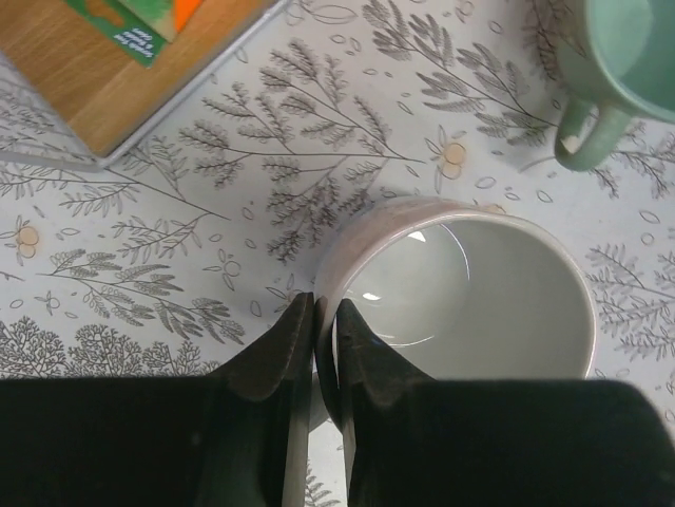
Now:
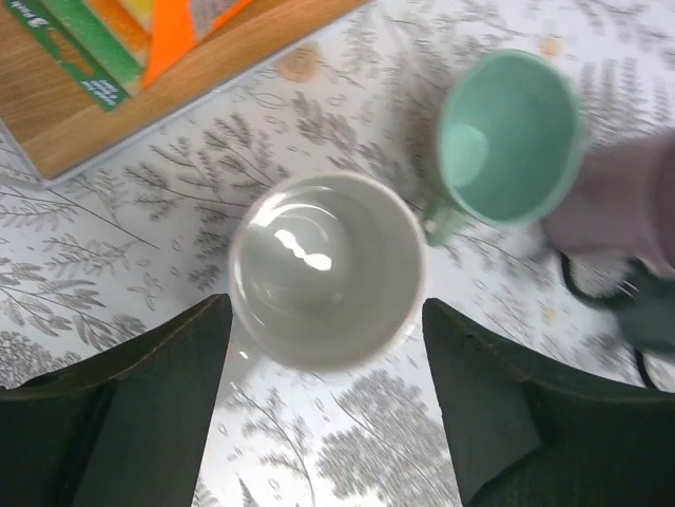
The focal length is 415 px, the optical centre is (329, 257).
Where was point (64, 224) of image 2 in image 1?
[129, 205]
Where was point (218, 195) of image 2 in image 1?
[287, 147]
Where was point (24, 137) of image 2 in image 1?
[70, 114]
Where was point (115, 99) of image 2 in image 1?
[152, 49]
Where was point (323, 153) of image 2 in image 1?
[410, 71]
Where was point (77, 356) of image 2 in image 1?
[165, 346]
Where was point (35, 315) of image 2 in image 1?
[118, 306]
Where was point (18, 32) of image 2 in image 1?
out of view
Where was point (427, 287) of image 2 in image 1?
[570, 229]
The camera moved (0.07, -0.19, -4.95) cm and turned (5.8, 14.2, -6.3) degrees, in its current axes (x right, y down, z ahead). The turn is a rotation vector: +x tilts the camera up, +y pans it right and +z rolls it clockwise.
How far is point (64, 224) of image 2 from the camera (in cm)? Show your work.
In image 1: (129, 205)
Lens distortion: small
Corrected for the turn = (129, 205) rotated by (-5.8, -14.2, 6.3) degrees = (-8, 211)
Shift in x = -8 − 64 = -72 px
Pixels from centre = -8 − 329 = -337 px
Depth = (focal length × move right − pixels from centre × move ahead) / shift = (415 × 0.07 − (-337) × (-4.95)) / (-72) = (29.05 − 1668.15) / (-72) = -1639.1 / (-72) = 22.8 cm
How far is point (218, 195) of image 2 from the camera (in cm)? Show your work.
In image 1: (287, 147)
Lens distortion: small
Corrected for the turn = (287, 147) rotated by (-5.8, -14.2, 6.3) degrees = (191, 177)
Shift in x = 191 − 218 = -27 px
Pixels from centre = 191 − 329 = -138 px
Depth = (focal length × move right − pixels from centre × move ahead) / shift = (415 × 0.07 − (-138) × (-4.95)) / (-27) = (29.05 − 683.1) / (-27) = -654.05 / (-27) = 24.2 cm
